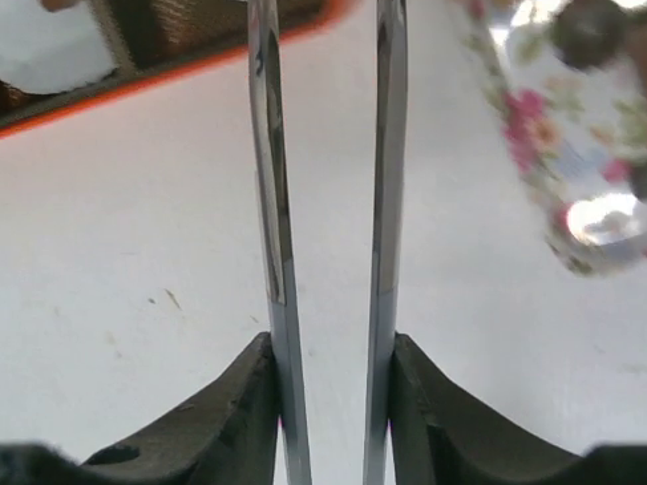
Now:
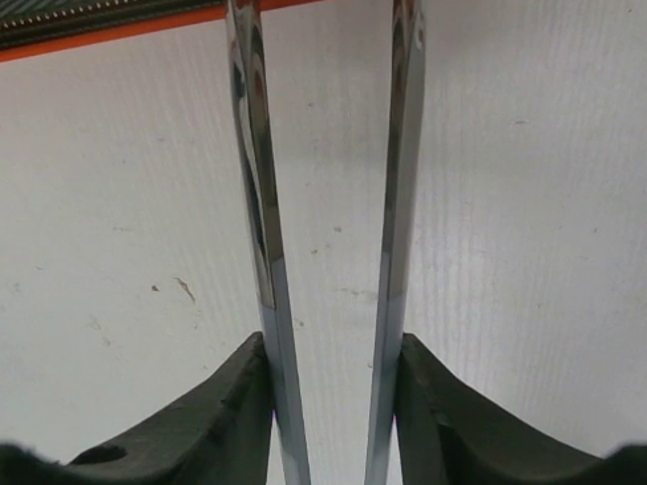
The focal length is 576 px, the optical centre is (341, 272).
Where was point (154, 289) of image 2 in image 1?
[151, 301]
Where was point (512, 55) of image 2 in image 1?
[346, 105]
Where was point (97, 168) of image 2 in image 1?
[112, 208]
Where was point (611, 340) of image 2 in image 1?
[473, 307]
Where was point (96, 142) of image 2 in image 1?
[111, 190]
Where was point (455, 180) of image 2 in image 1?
[333, 190]
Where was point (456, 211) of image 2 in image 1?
[340, 213]
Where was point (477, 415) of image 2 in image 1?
on the gripper
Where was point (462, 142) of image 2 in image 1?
[332, 164]
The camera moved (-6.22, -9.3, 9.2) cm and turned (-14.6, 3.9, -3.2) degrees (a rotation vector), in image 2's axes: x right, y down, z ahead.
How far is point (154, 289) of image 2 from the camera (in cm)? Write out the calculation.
In image 1: (151, 301)
Lens distortion: small
Without the rotation = (151, 301) rotated by (14.6, -3.9, 3.2) degrees = (104, 139)
Disparity in y = 139 − 289 = -150 px
Pixels from centre = 139 − 272 = -133 px
Depth = (focal length × move down − pixels from centre × move ahead) ÷ disparity = (576 × (-9.3) − (-133) × 9.2) ÷ (-150) = (-5356.8 − (-1223.6)) ÷ (-150) = -4133.2 ÷ (-150) = 27.6 cm
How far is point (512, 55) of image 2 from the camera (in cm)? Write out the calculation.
In image 1: (346, 105)
Lens distortion: small
Without the rotation = (346, 105) rotated by (14.6, -3.9, 3.2) degrees = (320, -72)
Disparity in x = 320 − 512 = -192 px
Pixels from centre = 320 − 341 = -21 px
Depth = (focal length × move right − pixels from centre × move ahead) ÷ disparity = (576 × (-6.22) − (-21) × 9.2) ÷ (-192) = (-3582.72 − (-193.2)) ÷ (-192) = -3389.52 ÷ (-192) = 17.7 cm
